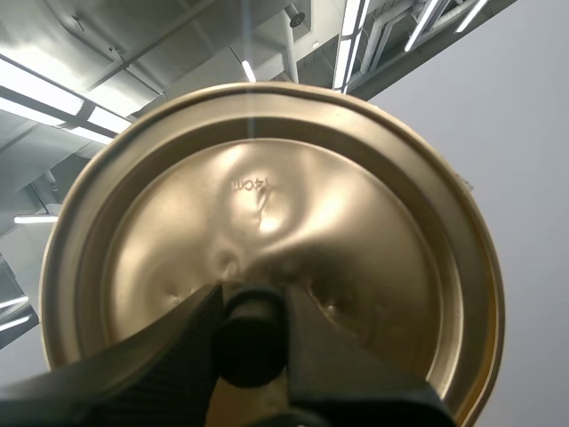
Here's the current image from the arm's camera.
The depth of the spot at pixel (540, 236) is 0.370 meters.
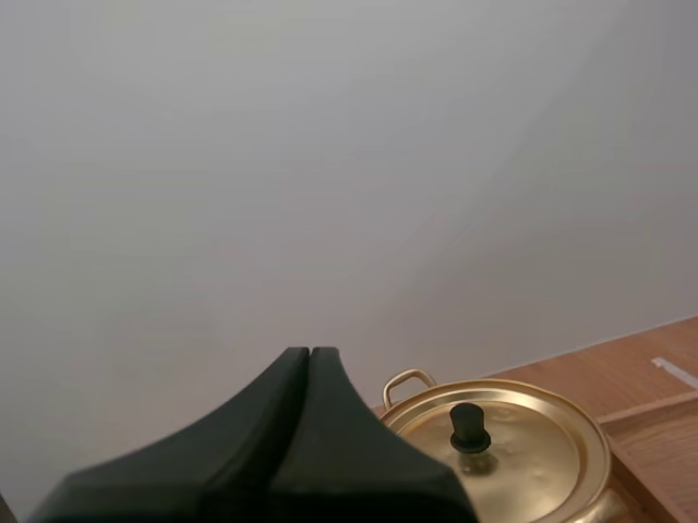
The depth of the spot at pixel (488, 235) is 0.481 meters.
